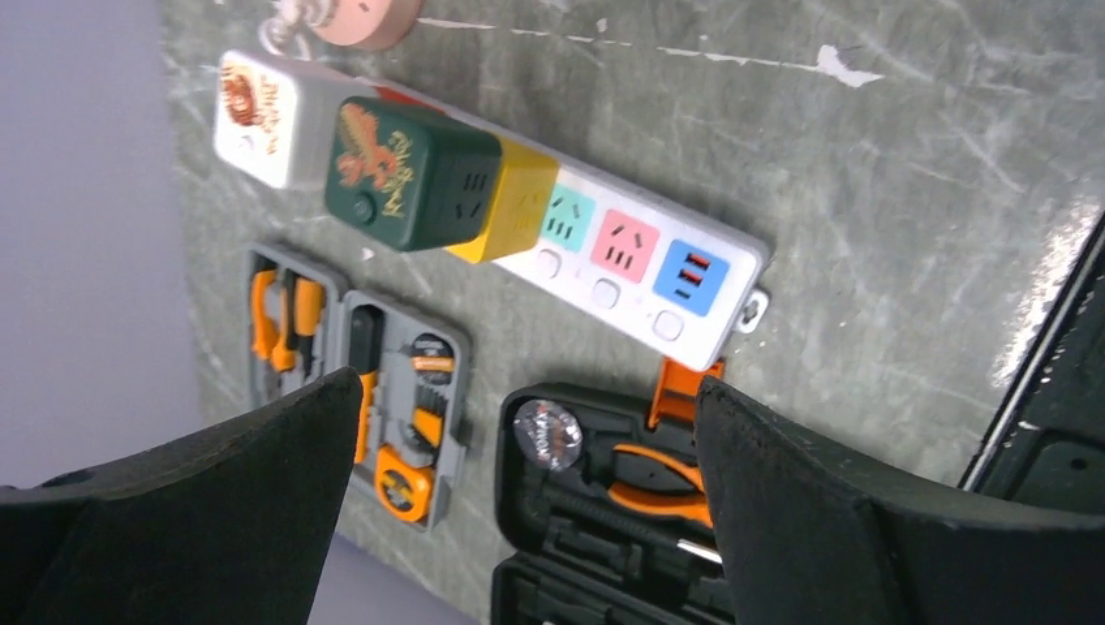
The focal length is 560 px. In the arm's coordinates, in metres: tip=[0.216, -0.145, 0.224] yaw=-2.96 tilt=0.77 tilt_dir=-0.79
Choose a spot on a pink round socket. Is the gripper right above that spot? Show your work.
Pink round socket: pixel (370, 25)
Where the gripper would land: (706, 269)
Gap right in the picture ≈ -0.231 m
Gap up in the picture ≈ 0.142 m
Picture right, in the arm's axes = (cos(yaw), sin(yaw)) = (cos(-2.96), sin(-2.96)) = (-0.984, -0.181)
Picture up, in the arm's axes = (-sin(yaw), cos(yaw)) = (0.181, -0.984)
Move = gap right × picture right + gap up × picture up = -0.231 × (-0.984, -0.181) + 0.142 × (0.181, -0.984) = (0.253, -0.098) m
Target = tip + move = (0.216, -0.145) + (0.253, -0.098) = (0.469, -0.243) m
Length of the move = √(0.253² + (-0.098)²) = 0.271 m
Lined up (within 0.02 m)? 0.271 ≥ 0.02, so no
